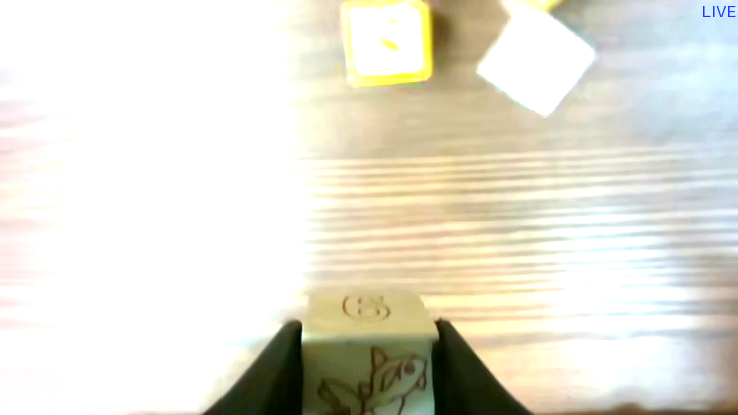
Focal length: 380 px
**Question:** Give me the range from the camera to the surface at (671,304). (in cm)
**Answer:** 24

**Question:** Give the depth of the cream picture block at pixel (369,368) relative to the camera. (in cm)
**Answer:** 8

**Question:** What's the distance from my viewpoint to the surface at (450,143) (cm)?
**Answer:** 20

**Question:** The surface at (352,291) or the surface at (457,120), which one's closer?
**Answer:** surface at (457,120)

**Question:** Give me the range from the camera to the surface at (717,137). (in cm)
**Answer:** 19

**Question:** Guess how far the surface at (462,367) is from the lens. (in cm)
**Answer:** 7

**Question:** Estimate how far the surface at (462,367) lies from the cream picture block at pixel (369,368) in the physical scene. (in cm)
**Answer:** 2

